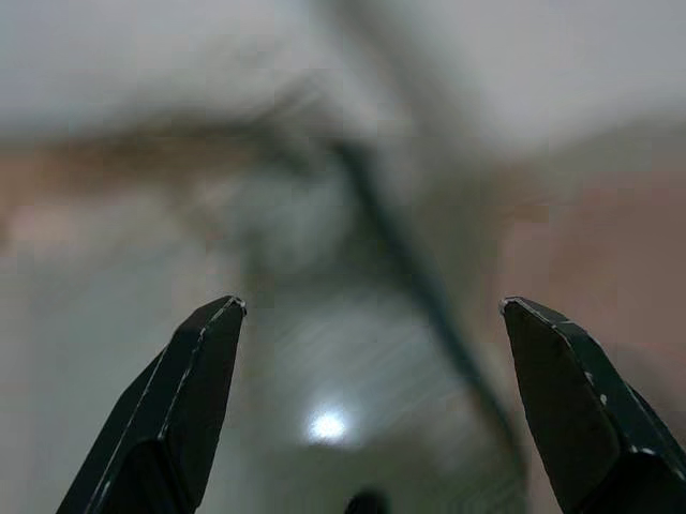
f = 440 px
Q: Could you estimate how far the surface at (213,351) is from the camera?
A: Close to 8.8 cm.
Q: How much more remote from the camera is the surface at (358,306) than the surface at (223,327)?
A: by 72.8 cm
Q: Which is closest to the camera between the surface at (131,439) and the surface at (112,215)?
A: The surface at (131,439).
